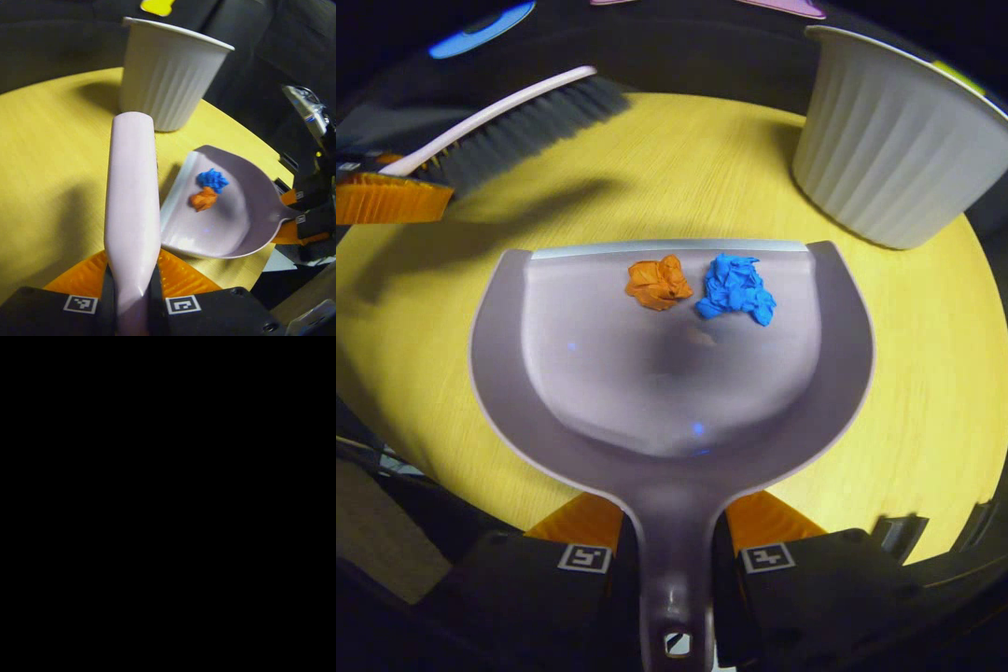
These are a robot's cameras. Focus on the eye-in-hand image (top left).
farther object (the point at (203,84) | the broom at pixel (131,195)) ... The point at (203,84).
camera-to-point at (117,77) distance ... 520 millimeters.
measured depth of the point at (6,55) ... 202 millimeters.
